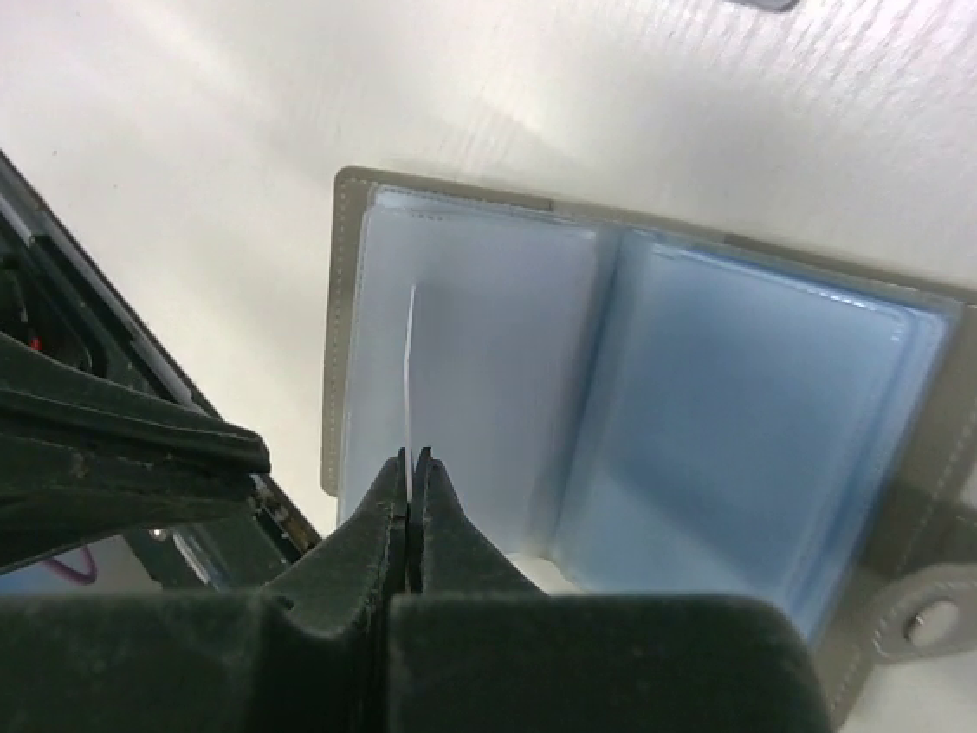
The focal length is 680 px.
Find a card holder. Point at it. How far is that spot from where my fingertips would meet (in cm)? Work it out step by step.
Where the fingertips would meet: at (416, 471), depth: about 14.9 cm
Card holder: at (660, 408), depth: about 16.2 cm
Ahead = object depth - fingertip depth = 16.2 - 14.9 = 1.3 cm
Right of the fingertips: about 5.8 cm
Down from the fingertips: about -1.3 cm
Distance = sqrt(ahead^2 + right^2 + down^2) = sqrt(1.3^2 + 5.8^2 + (-1.3)^2) = 6.1 cm
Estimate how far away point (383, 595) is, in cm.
7.8
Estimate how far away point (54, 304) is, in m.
0.406
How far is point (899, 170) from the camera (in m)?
0.128
